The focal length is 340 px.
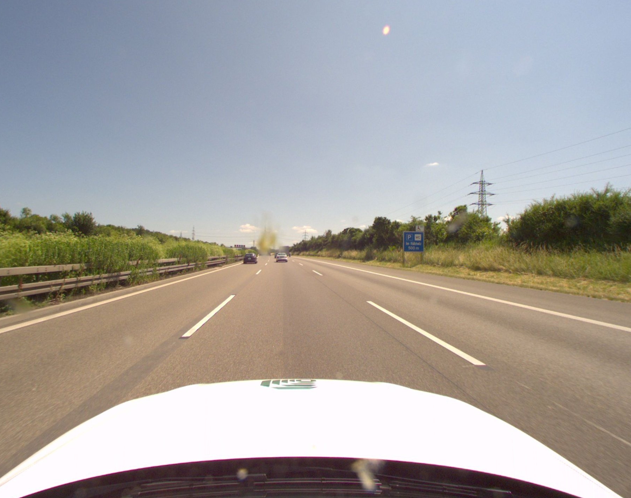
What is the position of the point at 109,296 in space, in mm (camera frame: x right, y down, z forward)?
(-7250, 1642, 11240)

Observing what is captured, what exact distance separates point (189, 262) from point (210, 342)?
59.7 ft

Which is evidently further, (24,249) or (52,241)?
(52,241)

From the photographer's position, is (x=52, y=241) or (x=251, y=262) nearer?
(x=52, y=241)

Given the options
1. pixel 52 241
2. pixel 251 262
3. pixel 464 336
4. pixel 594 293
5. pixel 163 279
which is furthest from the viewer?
pixel 251 262

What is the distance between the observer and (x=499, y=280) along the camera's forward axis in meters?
17.8

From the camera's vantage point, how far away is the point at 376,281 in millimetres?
18128

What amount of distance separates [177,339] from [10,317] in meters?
4.55

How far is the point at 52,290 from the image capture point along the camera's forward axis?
28.7ft

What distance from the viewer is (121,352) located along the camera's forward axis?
5093 millimetres

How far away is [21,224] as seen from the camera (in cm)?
3965

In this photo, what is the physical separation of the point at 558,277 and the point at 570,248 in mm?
3213

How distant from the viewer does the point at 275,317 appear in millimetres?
8035

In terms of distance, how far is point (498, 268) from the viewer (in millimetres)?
22579

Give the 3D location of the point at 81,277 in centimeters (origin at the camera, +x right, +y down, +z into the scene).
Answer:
(-767, 93, 1041)

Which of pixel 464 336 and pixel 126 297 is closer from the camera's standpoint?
pixel 464 336

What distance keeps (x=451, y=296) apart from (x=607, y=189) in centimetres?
1374

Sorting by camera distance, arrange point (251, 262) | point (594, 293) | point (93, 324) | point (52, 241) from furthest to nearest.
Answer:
point (251, 262)
point (594, 293)
point (52, 241)
point (93, 324)

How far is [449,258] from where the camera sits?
29326 mm

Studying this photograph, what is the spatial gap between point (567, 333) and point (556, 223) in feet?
58.5

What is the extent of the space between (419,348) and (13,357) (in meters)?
6.20

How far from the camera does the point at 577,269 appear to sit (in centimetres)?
1728

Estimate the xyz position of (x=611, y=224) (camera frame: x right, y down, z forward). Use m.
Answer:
(14.39, -1.18, 18.28)
